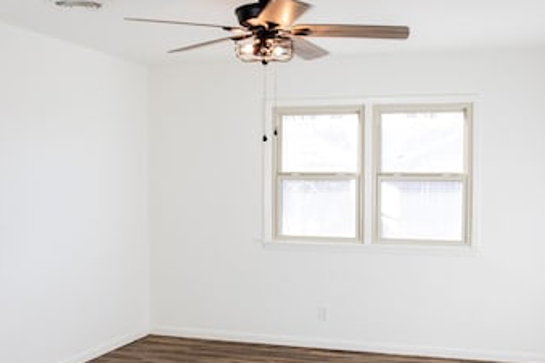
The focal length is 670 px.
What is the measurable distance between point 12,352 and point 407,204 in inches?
133

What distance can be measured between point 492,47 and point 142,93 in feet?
10.2

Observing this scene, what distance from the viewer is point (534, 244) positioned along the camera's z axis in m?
5.42

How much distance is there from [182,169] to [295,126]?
114 centimetres

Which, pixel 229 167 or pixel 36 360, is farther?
pixel 229 167

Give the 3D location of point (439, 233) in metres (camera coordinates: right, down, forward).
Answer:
(1.44, 0.45, 5.74)

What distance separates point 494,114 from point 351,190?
4.47 feet

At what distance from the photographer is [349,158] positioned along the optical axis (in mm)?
5999

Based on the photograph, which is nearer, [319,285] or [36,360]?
[36,360]

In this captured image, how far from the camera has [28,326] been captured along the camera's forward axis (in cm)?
479

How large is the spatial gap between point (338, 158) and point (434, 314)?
1.60 meters

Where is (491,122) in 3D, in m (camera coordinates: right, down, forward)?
(1.79, -0.48, 5.52)

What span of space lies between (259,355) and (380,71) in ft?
8.67

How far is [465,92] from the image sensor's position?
18.3ft

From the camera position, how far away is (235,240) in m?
6.17

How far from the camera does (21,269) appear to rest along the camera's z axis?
4.73 m

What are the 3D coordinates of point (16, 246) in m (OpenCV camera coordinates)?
(-1.79, 0.46, 4.69)

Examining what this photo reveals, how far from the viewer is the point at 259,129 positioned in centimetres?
612

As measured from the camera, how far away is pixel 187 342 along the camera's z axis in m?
6.10

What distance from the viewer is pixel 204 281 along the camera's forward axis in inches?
247

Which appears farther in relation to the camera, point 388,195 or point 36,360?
point 388,195
